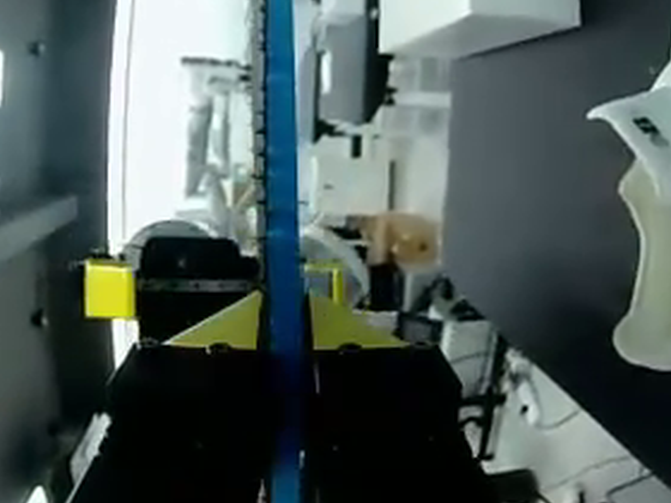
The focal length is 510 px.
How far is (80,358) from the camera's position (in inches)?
199.04

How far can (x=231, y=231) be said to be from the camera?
1741 millimetres

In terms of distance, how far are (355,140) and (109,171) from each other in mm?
2394

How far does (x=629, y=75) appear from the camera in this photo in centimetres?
40.4

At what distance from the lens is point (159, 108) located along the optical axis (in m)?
4.381

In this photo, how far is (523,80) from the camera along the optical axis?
1.989 feet

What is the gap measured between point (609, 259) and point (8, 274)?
4.755 metres

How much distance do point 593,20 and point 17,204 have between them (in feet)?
14.868

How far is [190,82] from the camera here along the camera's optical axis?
1668 millimetres

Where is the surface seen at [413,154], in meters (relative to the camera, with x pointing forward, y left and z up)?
(3.511, -0.554, 0.669)

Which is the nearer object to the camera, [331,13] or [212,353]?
[212,353]

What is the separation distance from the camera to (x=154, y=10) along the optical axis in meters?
4.118

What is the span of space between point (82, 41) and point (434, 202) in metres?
3.537

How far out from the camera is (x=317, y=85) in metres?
2.737

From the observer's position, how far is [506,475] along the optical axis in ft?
6.100

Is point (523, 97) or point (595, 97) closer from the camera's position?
point (595, 97)

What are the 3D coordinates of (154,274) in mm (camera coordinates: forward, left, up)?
(287, 105, -17)

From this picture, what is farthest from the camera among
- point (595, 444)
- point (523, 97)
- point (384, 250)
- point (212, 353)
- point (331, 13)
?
point (384, 250)

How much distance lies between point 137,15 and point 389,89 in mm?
3586

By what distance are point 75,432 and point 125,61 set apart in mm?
4258

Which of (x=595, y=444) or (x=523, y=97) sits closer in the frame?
(x=523, y=97)

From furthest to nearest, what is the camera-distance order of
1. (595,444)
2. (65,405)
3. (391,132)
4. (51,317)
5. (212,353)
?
(65,405), (51,317), (391,132), (595,444), (212,353)

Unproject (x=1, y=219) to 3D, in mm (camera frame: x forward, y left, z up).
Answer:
(3304, 2540, 102)
